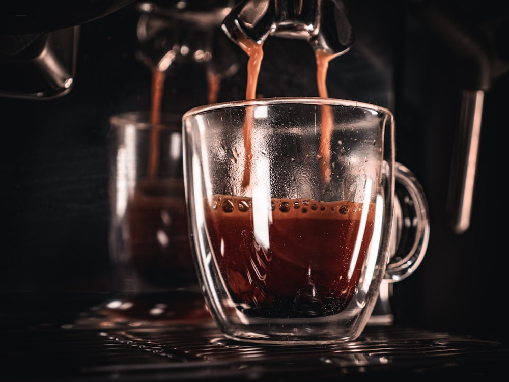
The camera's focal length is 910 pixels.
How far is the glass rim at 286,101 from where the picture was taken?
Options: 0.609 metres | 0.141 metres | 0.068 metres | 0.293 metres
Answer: 0.293 metres
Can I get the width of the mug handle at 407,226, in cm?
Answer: 1.3 centimetres.
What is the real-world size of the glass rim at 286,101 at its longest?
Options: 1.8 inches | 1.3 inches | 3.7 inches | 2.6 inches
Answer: 2.6 inches
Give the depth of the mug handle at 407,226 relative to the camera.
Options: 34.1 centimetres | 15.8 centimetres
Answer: 34.1 centimetres
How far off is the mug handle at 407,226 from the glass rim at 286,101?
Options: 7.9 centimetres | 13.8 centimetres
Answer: 7.9 centimetres
